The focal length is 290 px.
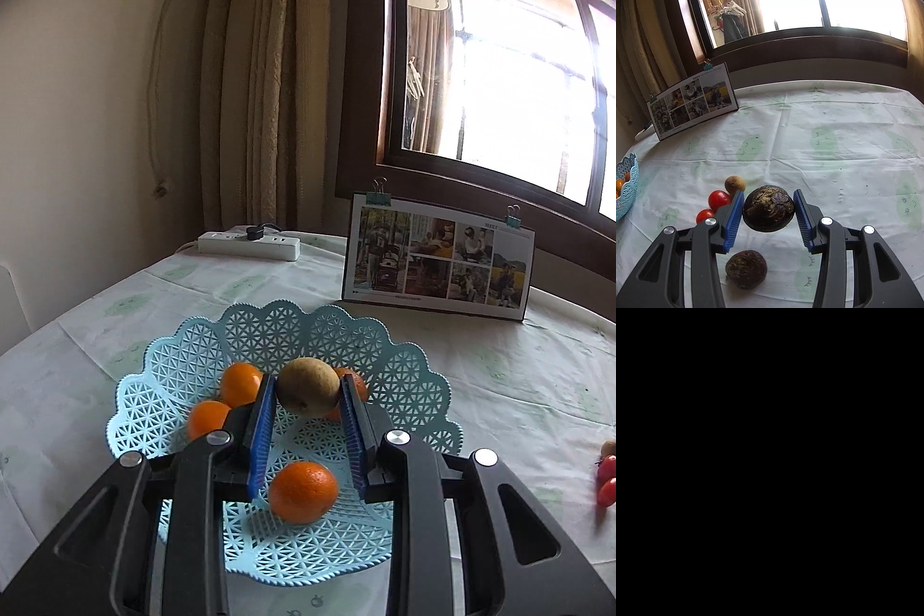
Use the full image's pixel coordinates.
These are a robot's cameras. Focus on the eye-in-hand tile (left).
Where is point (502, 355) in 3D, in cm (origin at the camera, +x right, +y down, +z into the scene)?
(23.6, 5.8, 29.3)

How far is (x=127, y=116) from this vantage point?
1.671 ft

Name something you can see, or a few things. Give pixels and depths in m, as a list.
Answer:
- round brown fruit (308,387): 0.114 m
- clipped photo board (439,259): 0.360 m
- light-blue lattice basket (409,375): 0.206 m
- white power strip (250,244): 0.490 m

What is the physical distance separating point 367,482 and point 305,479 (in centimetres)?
8.2

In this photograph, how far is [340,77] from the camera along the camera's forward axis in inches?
25.41

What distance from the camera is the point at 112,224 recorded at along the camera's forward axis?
0.594 meters

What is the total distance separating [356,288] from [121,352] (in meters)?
0.295

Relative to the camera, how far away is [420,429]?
0.560 ft

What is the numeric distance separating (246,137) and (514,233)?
688 mm

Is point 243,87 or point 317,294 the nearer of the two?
point 317,294

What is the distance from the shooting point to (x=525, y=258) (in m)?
0.345

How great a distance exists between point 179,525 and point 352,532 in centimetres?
11.7

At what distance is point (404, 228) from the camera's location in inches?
14.01

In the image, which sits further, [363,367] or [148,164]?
[148,164]

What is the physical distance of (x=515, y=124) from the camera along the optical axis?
630 millimetres

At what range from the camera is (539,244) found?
602 millimetres

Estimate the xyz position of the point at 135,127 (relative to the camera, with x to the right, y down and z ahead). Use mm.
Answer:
(-443, -466, 545)
